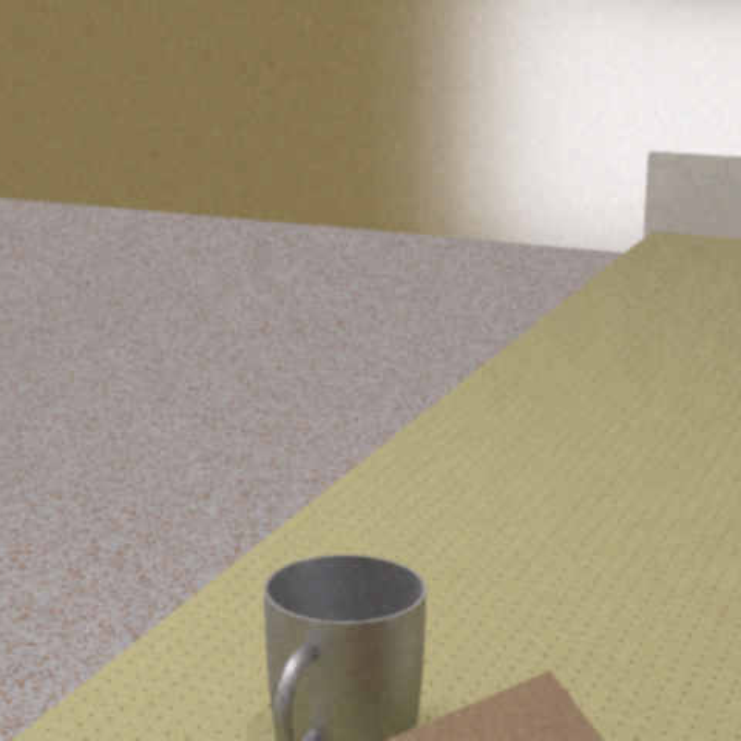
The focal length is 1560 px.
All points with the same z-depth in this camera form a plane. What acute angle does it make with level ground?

about 73°

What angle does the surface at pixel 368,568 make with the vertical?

about 0°

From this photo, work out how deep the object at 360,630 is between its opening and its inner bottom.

about 9.3 cm

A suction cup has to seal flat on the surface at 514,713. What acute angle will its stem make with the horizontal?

about 58°

